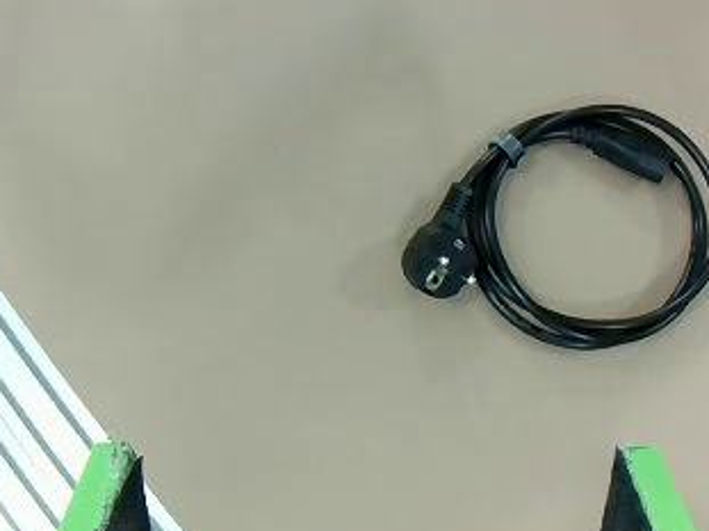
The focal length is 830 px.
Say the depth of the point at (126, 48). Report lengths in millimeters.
About 508 mm
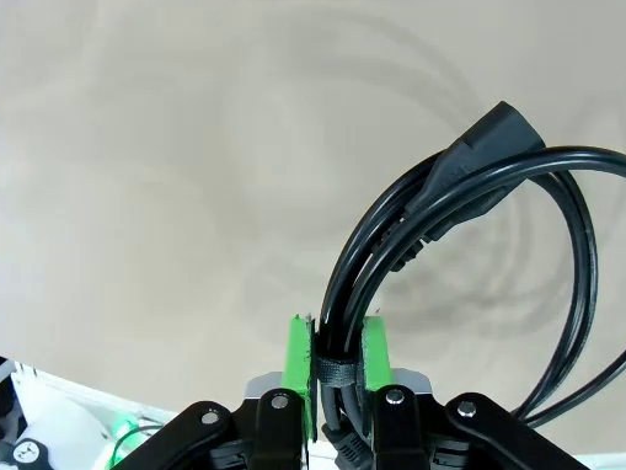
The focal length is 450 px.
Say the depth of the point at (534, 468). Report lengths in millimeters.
About 77 mm
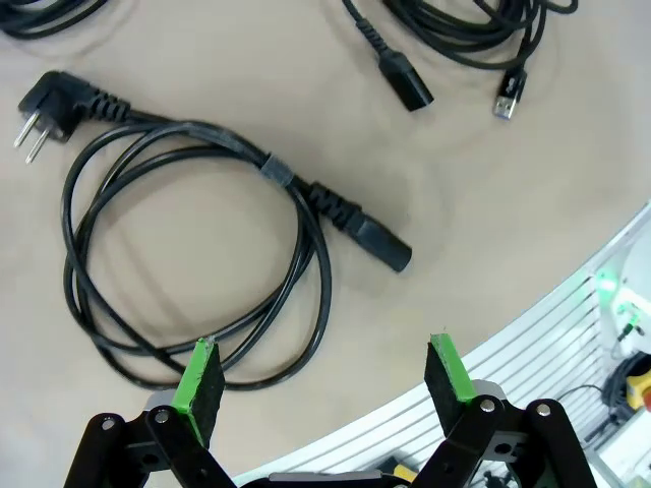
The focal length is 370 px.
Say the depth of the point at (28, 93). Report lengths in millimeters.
About 132 mm
